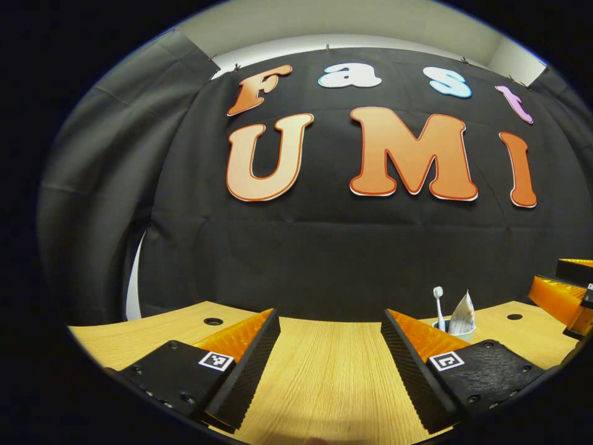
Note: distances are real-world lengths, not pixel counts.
spatial distance the point at <294, 331> to the point at <310, 84> = 86.7 cm
the point at <294, 331> vs the point at <437, 139> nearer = the point at <437, 139>
the point at <295, 334> to the point at <203, 214> straight line = 48.8 cm
estimated depth of the point at <295, 334> = 45.1 cm
